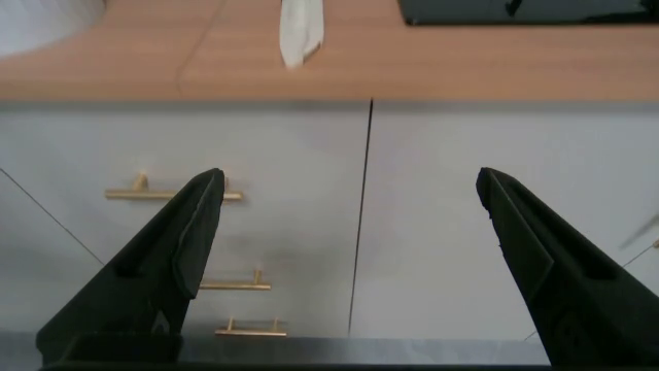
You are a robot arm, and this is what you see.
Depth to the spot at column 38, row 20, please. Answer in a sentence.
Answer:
The spot at column 38, row 20 sits 0.291 m from the camera.
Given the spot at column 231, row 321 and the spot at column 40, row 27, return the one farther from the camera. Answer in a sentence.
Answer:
Of the two, the spot at column 231, row 321 and the spot at column 40, row 27, the farther is the spot at column 231, row 321.
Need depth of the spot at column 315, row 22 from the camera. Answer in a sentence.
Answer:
Relative to the camera, the spot at column 315, row 22 sits at a depth of 0.276 m.
